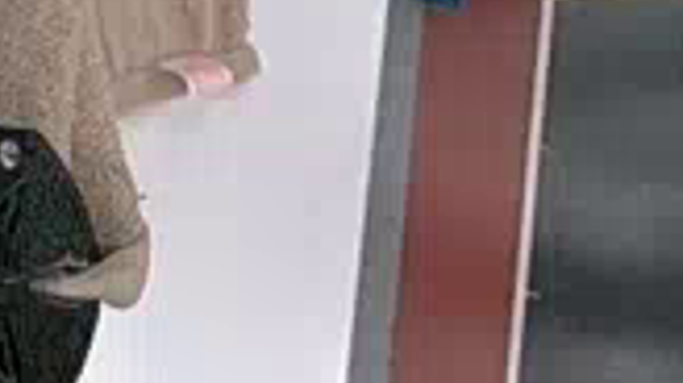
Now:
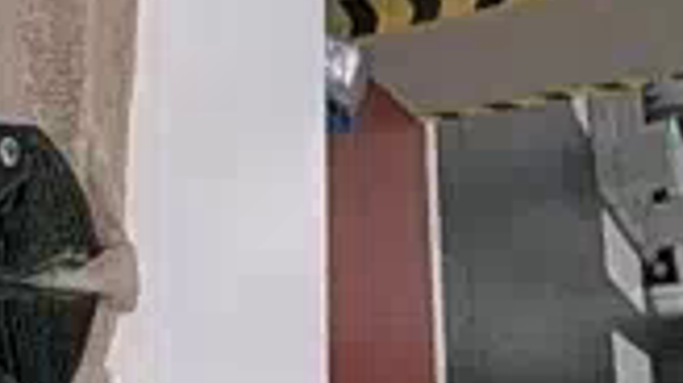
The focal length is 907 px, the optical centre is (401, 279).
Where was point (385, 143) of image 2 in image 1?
[496, 15]
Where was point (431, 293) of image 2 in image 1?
[524, 180]
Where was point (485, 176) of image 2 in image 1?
[600, 58]
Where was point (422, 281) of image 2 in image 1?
[517, 167]
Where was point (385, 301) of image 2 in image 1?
[474, 187]
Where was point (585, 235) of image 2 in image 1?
out of view
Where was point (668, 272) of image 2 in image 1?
out of view
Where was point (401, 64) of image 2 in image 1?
out of view
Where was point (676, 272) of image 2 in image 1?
out of view
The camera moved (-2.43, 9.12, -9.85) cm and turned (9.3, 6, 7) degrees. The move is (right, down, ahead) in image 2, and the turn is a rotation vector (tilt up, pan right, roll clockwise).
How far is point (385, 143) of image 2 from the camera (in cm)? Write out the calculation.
Same point in image 1: (496, 15)
Lens distortion: small
Without the rotation = (496, 15) rotated by (-9.3, -6, -7) degrees = (376, 166)
Disparity in y = 166 − 143 = 23 px
Pixels from centre = 166 − 279 = -113 px
Depth = (focal length × move down − pixels from centre × move ahead) / disparity = (907 × 9.12 − (-113) × (-9.85)) / 23 = (8271.84 − 1113.05) / 23 = 7158.79 / 23 = 311.3 cm
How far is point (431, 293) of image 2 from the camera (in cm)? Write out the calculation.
Same point in image 1: (524, 180)
Lens distortion: small
Without the rotation = (524, 180) rotated by (-9.3, -6, -7) degrees = (424, 319)
Disparity in y = 319 − 293 = 26 px
Pixels from centre = 319 − 279 = 40 px
Depth = (focal length × move down − pixels from centre × move ahead) / disparity = (907 × 9.12 − 40 × (-9.85)) / 26 = (8271.84 − (-394)) / 26 = 8665.84 / 26 = 333.3 cm
